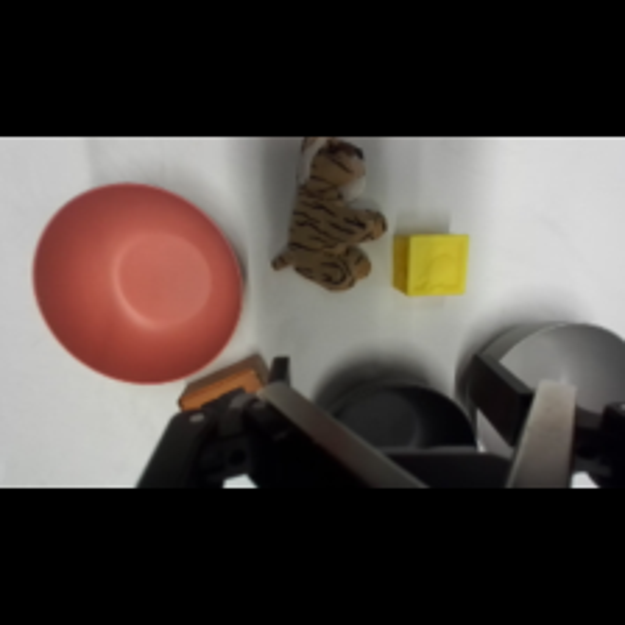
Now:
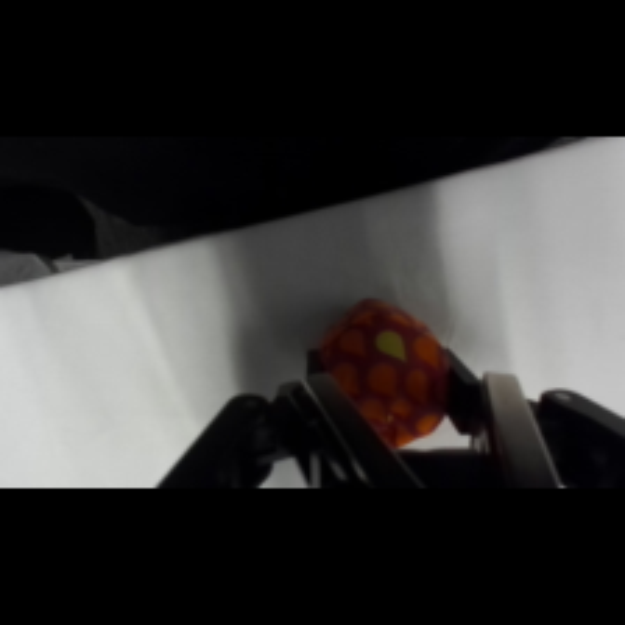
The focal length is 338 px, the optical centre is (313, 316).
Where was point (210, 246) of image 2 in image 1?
out of view
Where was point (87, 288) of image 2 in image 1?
out of view
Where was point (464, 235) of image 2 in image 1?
out of view
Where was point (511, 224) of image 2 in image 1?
out of view
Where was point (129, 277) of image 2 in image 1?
out of view
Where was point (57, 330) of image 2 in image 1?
out of view
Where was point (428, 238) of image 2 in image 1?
out of view
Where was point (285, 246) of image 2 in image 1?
out of view
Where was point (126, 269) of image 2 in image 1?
out of view
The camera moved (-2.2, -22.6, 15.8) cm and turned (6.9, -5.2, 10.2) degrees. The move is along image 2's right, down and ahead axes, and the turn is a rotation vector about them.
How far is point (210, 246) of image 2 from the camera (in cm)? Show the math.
In image 1: out of view, so can't triangulate
Depth by eye: about 17.1 cm
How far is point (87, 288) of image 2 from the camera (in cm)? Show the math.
In image 1: out of view, so can't triangulate
Depth by eye: about 17.2 cm
